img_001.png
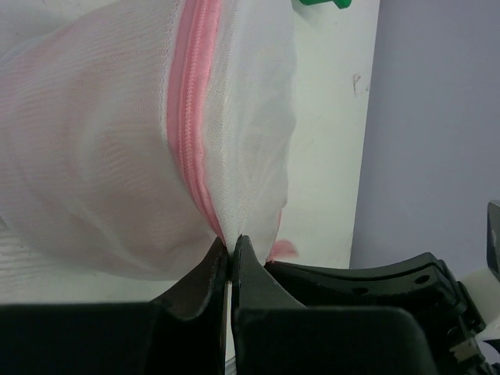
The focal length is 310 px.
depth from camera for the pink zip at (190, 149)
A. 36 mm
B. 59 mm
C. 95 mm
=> C.
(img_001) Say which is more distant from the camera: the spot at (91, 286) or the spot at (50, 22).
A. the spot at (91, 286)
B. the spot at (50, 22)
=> A.
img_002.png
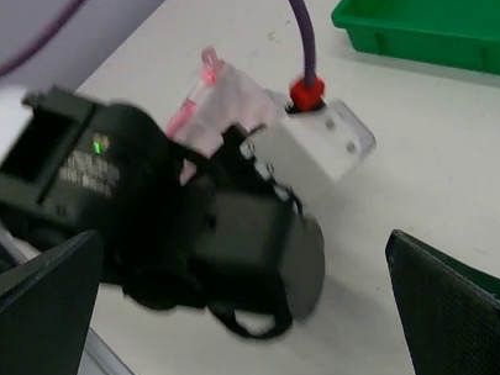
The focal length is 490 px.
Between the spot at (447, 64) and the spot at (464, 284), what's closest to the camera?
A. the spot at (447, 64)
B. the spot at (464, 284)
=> B.
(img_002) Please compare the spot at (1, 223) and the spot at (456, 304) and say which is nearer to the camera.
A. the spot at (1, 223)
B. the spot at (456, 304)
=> B.
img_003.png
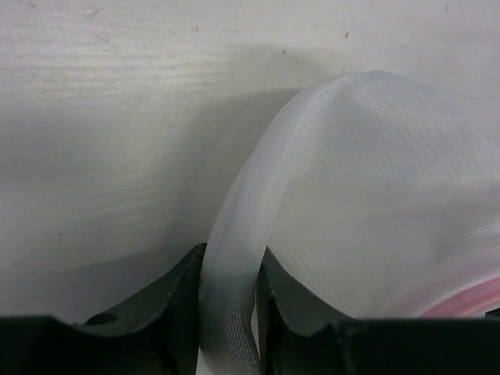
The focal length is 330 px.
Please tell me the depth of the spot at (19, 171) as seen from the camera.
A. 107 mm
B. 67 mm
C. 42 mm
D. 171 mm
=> A.
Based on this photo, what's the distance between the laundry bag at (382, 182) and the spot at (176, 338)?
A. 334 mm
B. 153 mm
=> B.
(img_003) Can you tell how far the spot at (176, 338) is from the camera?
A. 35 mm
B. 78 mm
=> B.
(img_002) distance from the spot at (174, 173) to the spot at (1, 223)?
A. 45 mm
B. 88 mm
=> B.
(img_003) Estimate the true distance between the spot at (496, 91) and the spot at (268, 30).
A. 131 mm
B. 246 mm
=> B.
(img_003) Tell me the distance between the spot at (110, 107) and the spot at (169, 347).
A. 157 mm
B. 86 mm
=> B.
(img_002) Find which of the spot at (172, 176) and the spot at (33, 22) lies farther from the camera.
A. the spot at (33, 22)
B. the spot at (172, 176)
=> A.
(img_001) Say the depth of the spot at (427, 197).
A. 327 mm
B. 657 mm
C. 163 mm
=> B.
